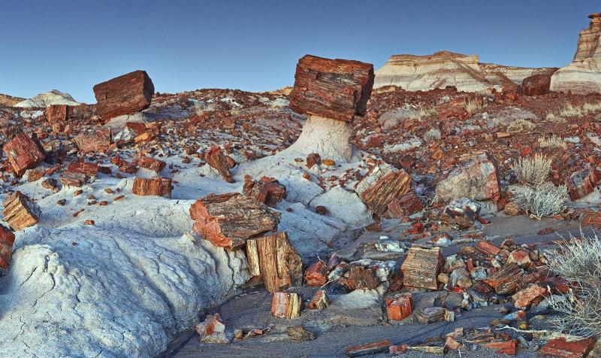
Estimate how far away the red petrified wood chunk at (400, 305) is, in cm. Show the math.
Edges: (385, 306), (413, 306)
Actual size ≈ 26.8 cm
Size in pixels = 413 - 385 = 28 px
Focal length ≈ 530 px
Depth = focal length × actual size / size in pixels = 530 × 26.8 / 28 = 507.3 cm
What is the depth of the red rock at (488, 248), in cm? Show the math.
Edges: (477, 243), (498, 253)
Actual size ≈ 29.2 cm
Size in pixels = √((498 - 477)² + (253 - 243)²) = 23 px
Depth = focal length × actual size / size in pixels = 530 × 29.2 / 23 = 672.9 cm
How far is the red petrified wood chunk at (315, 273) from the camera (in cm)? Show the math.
Edges: (316, 260), (316, 287)
Actual size ≈ 30.8 cm
Size in pixels = 287 - 260 = 27 px
Depth = focal length × actual size / size in pixels = 530 × 30.8 / 27 = 604.6 cm
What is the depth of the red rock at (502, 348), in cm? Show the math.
Edges: (482, 345), (517, 345)
Actual size ≈ 25.8 cm
Size in pixels = 517 - 482 = 35 px
Depth = focal length × actual size / size in pixels = 530 × 25.8 / 35 = 390.7 cm
